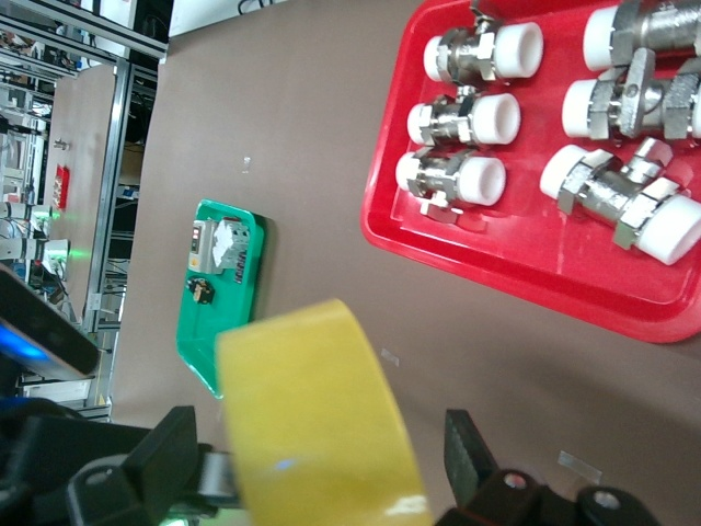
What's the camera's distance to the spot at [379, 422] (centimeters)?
About 14.0 centimeters
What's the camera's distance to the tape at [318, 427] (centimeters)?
About 14.1 centimeters
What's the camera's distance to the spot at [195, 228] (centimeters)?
About 82.0 centimeters
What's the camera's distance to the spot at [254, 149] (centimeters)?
About 76.2 centimeters
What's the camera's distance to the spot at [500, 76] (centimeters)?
About 36.6 centimeters
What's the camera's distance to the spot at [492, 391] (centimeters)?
About 38.4 centimeters
